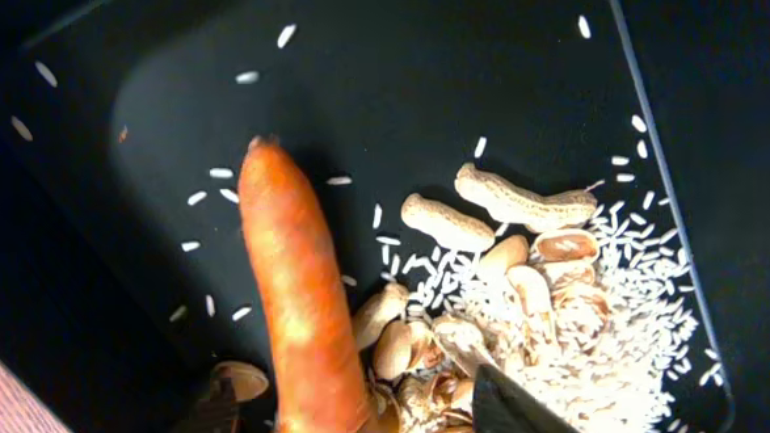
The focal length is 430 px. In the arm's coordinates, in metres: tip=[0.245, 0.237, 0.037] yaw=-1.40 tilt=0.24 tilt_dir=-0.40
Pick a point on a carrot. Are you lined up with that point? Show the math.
Carrot: pixel (298, 277)
Spot straight below the gripper: (344, 344)
Gap right in the picture ~ -0.012 m
Gap up in the picture ~ 0.019 m
Picture right, in the arm's axes = (cos(yaw), sin(yaw)) = (cos(-1.40), sin(-1.40)) = (0.170, -0.985)
Picture up, in the arm's axes = (-sin(yaw), cos(yaw)) = (0.985, 0.170)
Move = gap right * picture right + gap up * picture up = -0.012 * (0.170, -0.985) + 0.019 * (0.985, 0.170) = (0.017, 0.015) m
Goal = tip + move = (0.245, 0.237) + (0.017, 0.015) = (0.262, 0.252) m
Distance to move = sqrt(0.017**2 + 0.015**2) = 0.023 m
Lined up (within 0.02 m)? 0.023 >= 0.02, so no
